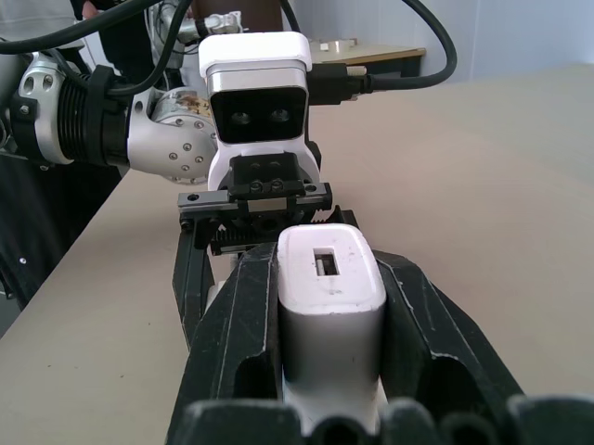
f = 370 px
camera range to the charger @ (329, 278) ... 7.7 cm
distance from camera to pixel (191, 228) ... 16.9 cm
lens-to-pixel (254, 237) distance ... 18.5 cm
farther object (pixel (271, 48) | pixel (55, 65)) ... pixel (55, 65)
